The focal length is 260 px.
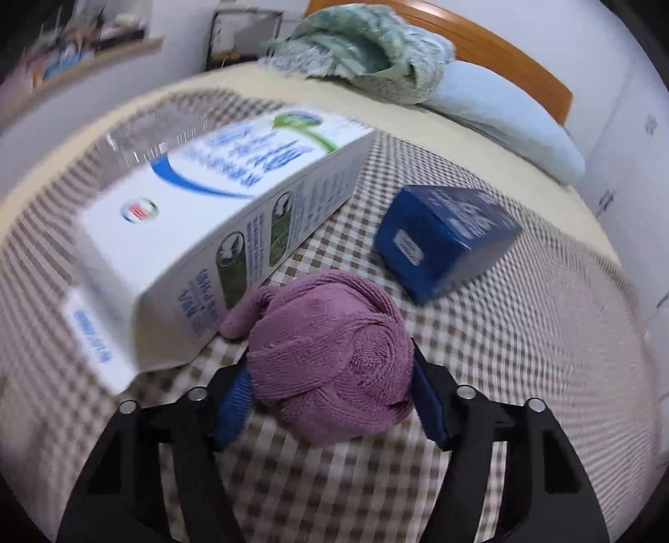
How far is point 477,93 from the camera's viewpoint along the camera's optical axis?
647mm

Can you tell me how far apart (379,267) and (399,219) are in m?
0.038

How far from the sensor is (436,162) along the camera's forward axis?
14.31 inches

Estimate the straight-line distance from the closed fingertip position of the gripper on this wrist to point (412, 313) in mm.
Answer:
63

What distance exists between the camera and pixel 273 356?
0.281 ft

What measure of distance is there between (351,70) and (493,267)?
692 millimetres

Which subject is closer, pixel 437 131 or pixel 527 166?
pixel 437 131

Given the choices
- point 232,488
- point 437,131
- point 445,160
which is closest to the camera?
point 232,488

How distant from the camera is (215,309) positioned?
107mm

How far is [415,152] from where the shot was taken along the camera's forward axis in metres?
0.362

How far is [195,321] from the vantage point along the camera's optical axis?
96 millimetres

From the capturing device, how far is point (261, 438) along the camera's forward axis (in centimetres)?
9.8

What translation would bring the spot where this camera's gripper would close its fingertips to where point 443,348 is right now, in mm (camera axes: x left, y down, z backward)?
(-71, 10, -23)

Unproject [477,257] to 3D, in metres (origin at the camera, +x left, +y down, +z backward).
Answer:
(-0.094, -0.013, -0.150)

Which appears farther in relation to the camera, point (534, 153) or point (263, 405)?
point (534, 153)

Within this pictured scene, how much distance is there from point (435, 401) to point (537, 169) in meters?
1.127

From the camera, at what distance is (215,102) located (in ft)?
0.926

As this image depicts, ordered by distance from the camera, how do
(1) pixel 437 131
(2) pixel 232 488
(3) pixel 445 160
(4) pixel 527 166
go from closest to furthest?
(2) pixel 232 488 < (3) pixel 445 160 < (1) pixel 437 131 < (4) pixel 527 166

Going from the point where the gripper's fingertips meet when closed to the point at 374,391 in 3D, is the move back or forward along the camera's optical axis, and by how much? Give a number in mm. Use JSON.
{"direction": "back", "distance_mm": 45}

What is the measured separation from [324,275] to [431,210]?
8.5 centimetres

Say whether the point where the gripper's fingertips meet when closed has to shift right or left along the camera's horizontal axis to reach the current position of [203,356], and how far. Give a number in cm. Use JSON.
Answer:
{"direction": "left", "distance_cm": 6.7}

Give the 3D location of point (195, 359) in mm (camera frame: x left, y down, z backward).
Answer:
(69, 42, -111)

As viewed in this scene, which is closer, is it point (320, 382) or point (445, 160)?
point (320, 382)

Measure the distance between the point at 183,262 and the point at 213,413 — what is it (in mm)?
49

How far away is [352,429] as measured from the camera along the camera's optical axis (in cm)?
8.3

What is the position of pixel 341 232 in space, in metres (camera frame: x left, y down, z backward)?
(-0.006, -0.034, -0.195)

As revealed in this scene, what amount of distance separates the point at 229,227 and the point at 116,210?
0.151 feet
